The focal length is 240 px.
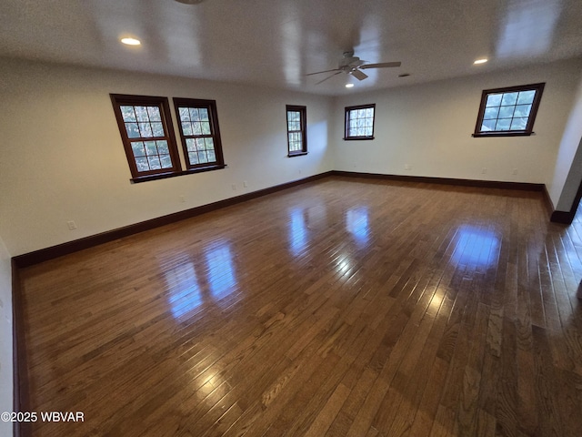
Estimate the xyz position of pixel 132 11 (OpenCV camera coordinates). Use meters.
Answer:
(-1.27, -1.66, 1.90)

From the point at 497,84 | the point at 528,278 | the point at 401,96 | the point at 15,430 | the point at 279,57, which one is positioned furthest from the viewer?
the point at 401,96

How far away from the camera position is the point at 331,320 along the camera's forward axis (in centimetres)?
189

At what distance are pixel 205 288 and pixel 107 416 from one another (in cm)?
116

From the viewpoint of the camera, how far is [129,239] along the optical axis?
3.69 meters

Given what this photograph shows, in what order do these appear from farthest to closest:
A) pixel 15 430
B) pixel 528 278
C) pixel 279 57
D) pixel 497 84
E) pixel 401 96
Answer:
pixel 401 96, pixel 497 84, pixel 279 57, pixel 528 278, pixel 15 430

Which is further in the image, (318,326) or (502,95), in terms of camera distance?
(502,95)

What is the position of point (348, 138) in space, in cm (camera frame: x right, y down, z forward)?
(176, -242, 721)

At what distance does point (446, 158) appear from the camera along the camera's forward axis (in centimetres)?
575

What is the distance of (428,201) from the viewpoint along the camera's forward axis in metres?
4.72

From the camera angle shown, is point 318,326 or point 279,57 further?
point 279,57

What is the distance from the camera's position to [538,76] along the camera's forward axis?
4.38 meters

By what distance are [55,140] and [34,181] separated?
1.91ft

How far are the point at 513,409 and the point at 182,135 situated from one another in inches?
194

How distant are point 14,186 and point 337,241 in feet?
13.4

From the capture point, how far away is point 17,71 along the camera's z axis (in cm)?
272

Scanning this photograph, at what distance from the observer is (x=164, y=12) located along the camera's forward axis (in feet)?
6.39

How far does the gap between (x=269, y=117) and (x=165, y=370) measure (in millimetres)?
5218

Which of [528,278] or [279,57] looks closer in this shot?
[528,278]

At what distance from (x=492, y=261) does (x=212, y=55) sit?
4103 millimetres

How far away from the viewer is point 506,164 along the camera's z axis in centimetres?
506

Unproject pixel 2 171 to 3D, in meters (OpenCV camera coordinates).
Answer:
(-3.40, -0.55, 2.79)

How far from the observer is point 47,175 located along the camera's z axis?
10.1 ft
